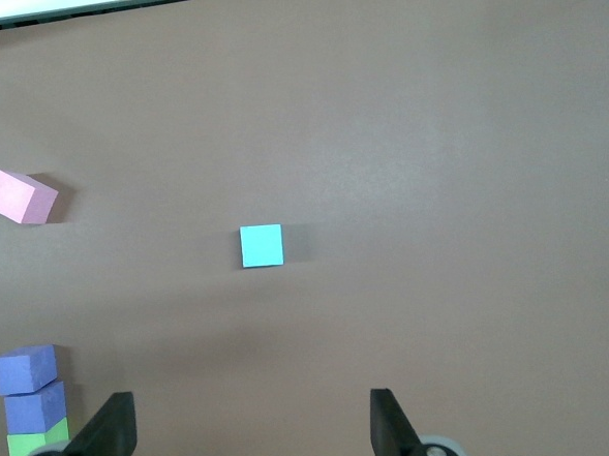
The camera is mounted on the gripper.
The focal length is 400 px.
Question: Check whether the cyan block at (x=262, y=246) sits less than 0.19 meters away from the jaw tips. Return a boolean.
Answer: false

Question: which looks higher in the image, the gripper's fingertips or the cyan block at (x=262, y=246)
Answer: the cyan block at (x=262, y=246)

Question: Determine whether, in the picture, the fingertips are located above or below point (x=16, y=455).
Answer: above

